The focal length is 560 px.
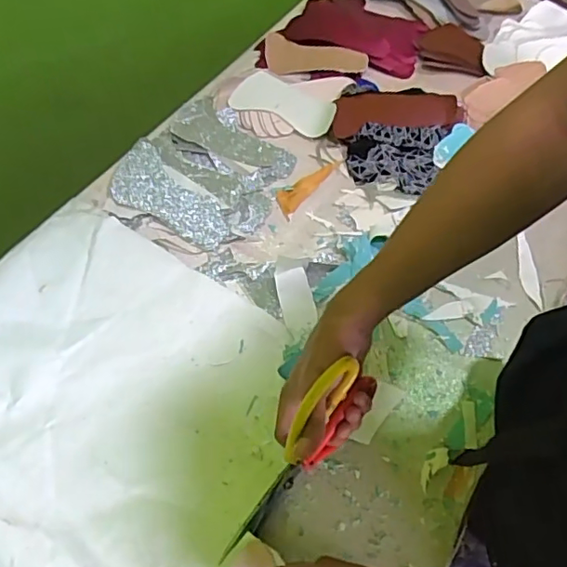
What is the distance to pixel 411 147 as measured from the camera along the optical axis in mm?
802

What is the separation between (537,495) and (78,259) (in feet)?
1.79

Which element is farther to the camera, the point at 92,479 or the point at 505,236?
the point at 92,479

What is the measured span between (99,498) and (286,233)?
15.00 inches

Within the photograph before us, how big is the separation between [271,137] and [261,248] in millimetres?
199

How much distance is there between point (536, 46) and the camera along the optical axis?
949mm

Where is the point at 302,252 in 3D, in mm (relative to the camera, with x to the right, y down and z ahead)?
(25, -40, 725)

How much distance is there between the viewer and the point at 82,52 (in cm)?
125.9

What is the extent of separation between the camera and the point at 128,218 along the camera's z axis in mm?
719

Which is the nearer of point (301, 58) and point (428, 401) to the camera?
point (428, 401)

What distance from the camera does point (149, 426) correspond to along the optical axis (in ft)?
1.92

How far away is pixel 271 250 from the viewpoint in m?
0.72

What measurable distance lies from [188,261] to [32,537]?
13.30 inches

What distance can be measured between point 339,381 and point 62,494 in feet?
0.94

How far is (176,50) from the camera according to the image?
54.70 inches

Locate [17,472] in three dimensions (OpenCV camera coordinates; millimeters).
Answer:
(-255, 181, 535)

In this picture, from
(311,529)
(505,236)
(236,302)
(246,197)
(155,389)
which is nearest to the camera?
(505,236)

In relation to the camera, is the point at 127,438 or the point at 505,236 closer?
the point at 505,236

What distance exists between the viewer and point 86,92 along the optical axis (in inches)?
52.29

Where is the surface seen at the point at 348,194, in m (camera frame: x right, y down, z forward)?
(0.089, -0.122, 0.770)

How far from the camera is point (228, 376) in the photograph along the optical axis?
0.61 m

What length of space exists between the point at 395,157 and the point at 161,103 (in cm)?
89.2

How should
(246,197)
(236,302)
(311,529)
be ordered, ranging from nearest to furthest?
(311,529)
(236,302)
(246,197)
